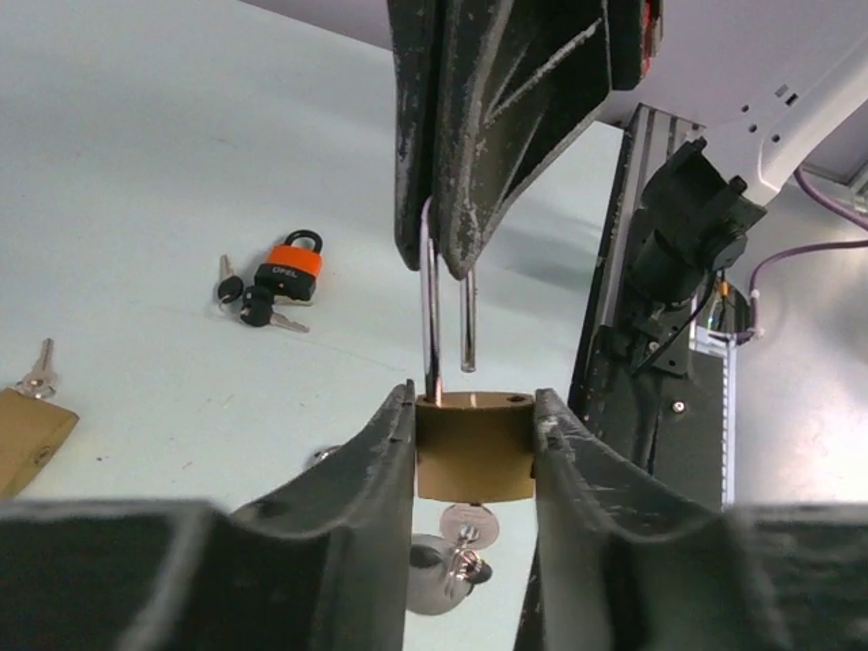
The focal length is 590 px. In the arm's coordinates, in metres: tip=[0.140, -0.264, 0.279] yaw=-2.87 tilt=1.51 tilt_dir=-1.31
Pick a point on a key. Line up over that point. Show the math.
Key: at (37, 385)
Going straight down, the gripper lands at: (408, 613)
Offset right in the image ≈ -0.268 m
Offset up in the image ≈ 0.132 m
Image right, in the arm's axes = (cos(yaw), sin(yaw)) = (cos(-2.87), sin(-2.87)) = (-0.963, -0.268)
Image up, in the arm's axes = (-sin(yaw), cos(yaw)) = (0.268, -0.963)
Move = offset right × image right + offset up × image up = -0.268 × (-0.963, -0.268) + 0.132 × (0.268, -0.963) = (0.293, -0.055) m
New position = tip + move = (0.140, -0.264) + (0.293, -0.055) = (0.433, -0.319) m
Length of the move = √(0.293² + (-0.055)²) = 0.298 m
Lined up before the move (within 0.02 m)? 0.298 ≥ 0.02, so no
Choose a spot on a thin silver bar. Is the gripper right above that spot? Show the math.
Thin silver bar: at (429, 257)
Going straight down, the gripper lands at: (408, 613)
Offset right in the image ≈ -0.018 m (measured parallel to the ground, though from here the point appears right of the landing spot)
Offset up in the image ≈ 0.023 m
Image right, in the arm's axes = (cos(yaw), sin(yaw)) = (cos(-2.87), sin(-2.87)) = (-0.963, -0.268)
Image up, in the arm's axes = (-sin(yaw), cos(yaw)) = (0.268, -0.963)
Move = offset right × image right + offset up × image up = -0.018 × (-0.963, -0.268) + 0.023 × (0.268, -0.963) = (0.023, -0.017) m
New position = tip + move = (0.140, -0.264) + (0.023, -0.017) = (0.163, -0.281) m
Length of the move = √(0.023² + (-0.017)²) = 0.029 m
Lined up (within 0.02 m)? 0.029 ≥ 0.02, so no
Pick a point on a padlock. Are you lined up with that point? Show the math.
Padlock: at (289, 270)
Going straight down, the gripper lands at: (408, 613)
Offset right in the image ≈ -0.117 m
Offset up in the image ≈ 0.242 m
Image right, in the arm's axes = (cos(yaw), sin(yaw)) = (cos(-2.87), sin(-2.87)) = (-0.963, -0.268)
Image up, in the arm's axes = (-sin(yaw), cos(yaw)) = (0.268, -0.963)
Move = offset right × image right + offset up × image up = -0.117 × (-0.963, -0.268) + 0.242 × (0.268, -0.963) = (0.178, -0.202) m
New position = tip + move = (0.140, -0.264) + (0.178, -0.202) = (0.318, -0.466) m
Length of the move = √(0.178² + (-0.202)²) = 0.269 m
Lined up (within 0.02 m)? 0.269 ≥ 0.02, so no
